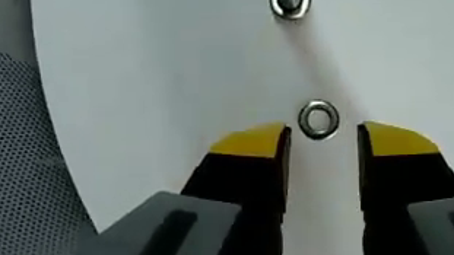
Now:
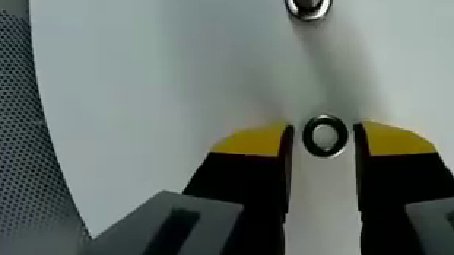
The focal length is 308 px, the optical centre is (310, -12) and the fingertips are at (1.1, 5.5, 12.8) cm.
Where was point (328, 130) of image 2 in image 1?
[321, 115]
